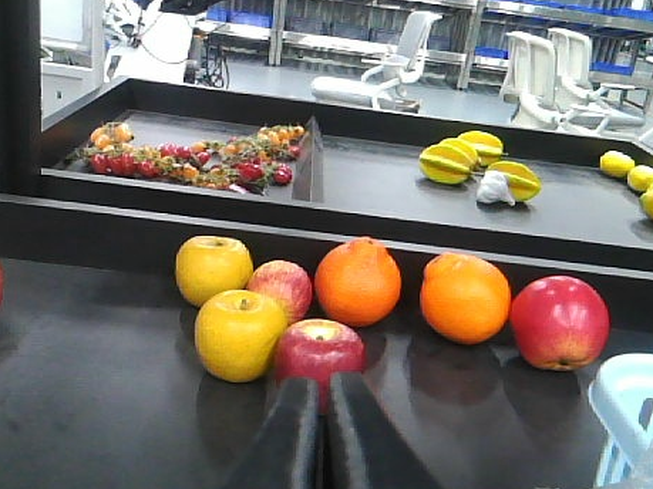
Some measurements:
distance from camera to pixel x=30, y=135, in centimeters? Its depth is about 81.3 centimeters.
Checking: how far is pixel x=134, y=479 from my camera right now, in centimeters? 48.9 centimeters, roughly.
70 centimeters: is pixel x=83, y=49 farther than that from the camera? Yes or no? yes
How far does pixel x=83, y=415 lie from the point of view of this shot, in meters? Somewhere near 0.546 meters.
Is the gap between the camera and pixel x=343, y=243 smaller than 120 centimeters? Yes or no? yes
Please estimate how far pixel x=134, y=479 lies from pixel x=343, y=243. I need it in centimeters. Straight line: 37.3 centimeters.
